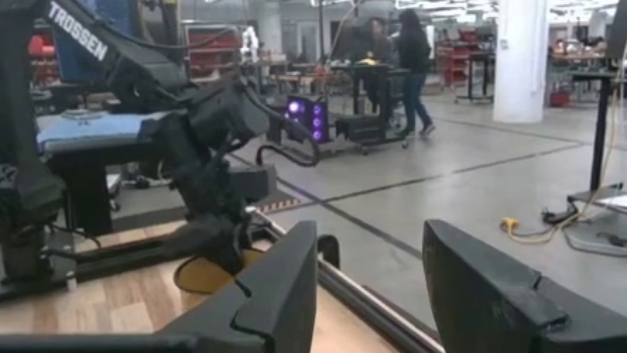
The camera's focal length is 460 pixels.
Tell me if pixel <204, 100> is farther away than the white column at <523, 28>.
Nope.

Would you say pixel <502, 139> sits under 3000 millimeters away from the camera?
Nope.

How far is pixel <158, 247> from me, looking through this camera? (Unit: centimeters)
78.1 centimeters.

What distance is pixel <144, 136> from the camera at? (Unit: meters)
0.543 meters.

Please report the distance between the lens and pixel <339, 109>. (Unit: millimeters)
5800 millimeters.

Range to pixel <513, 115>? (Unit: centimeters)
592.8 centimeters.

